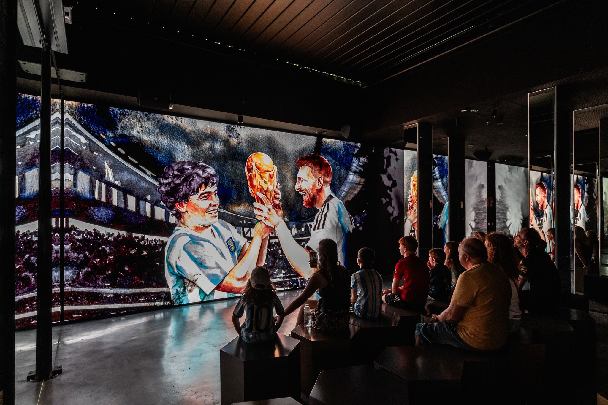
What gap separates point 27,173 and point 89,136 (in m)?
3.01

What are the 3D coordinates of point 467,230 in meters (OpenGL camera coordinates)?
(4.73, -0.82, -9.73)

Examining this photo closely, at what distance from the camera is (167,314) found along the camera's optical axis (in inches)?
212

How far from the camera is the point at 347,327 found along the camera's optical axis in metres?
3.09

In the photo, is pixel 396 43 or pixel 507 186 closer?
pixel 396 43

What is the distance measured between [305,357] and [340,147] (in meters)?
5.78

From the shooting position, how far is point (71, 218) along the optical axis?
4.84 m

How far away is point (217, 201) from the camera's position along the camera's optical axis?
244 inches

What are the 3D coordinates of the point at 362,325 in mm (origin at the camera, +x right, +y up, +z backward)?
(545, -1153, -3133)

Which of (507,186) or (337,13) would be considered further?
(507,186)

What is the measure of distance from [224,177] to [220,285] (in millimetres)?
2017

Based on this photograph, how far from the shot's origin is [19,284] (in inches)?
87.2

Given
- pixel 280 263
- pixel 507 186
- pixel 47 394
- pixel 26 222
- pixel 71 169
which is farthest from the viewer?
pixel 507 186

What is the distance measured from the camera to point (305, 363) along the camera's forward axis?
292 centimetres

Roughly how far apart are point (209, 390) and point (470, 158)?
9438mm

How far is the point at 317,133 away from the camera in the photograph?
7438 mm

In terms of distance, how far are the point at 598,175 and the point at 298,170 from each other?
5.68 meters

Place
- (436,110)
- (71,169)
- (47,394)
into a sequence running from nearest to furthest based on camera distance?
(47,394) < (71,169) < (436,110)

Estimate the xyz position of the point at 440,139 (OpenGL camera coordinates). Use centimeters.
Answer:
(315, 147, -778)

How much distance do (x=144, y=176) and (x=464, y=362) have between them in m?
5.10

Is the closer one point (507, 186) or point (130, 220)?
point (130, 220)

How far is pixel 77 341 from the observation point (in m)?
4.20

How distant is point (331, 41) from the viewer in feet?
17.3
